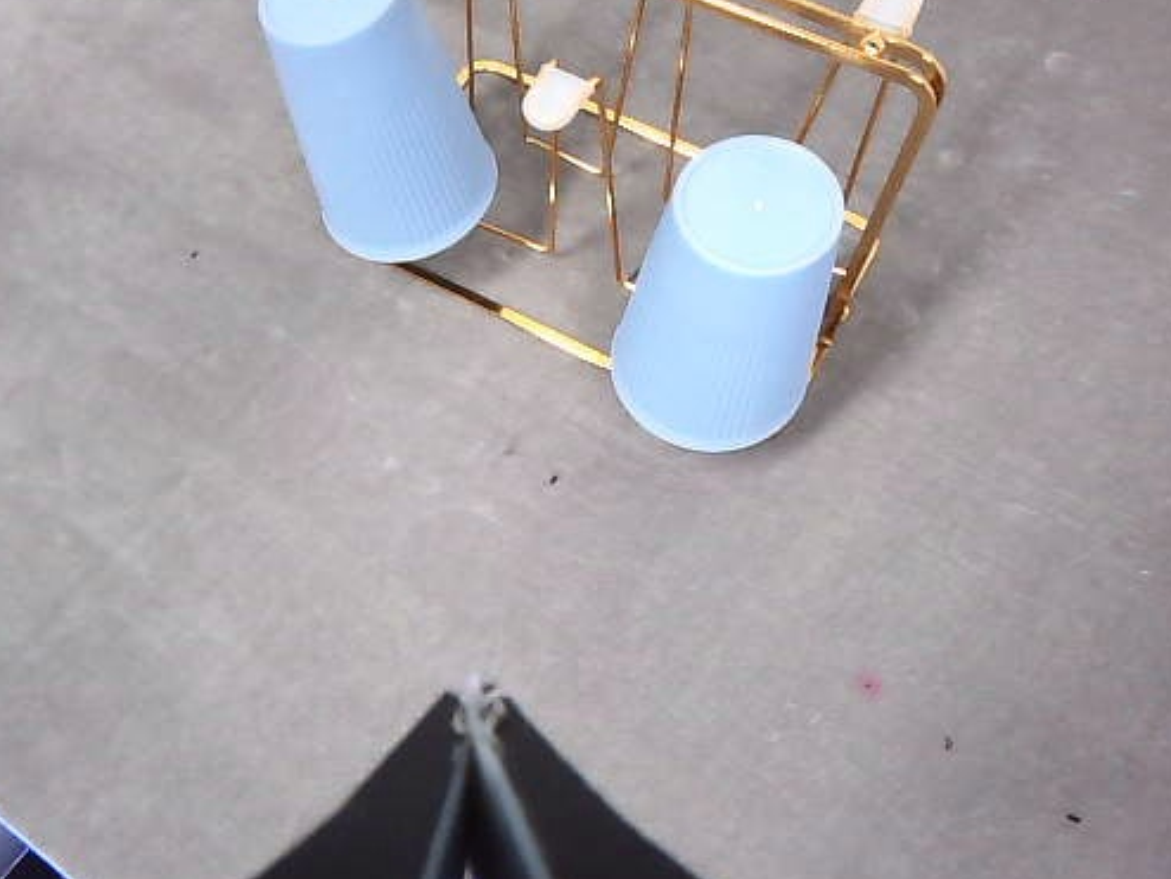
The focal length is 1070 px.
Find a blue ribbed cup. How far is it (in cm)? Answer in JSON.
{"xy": [399, 157], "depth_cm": 42.1}
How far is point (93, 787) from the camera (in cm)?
44.5
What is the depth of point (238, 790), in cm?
44.3
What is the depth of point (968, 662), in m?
0.445
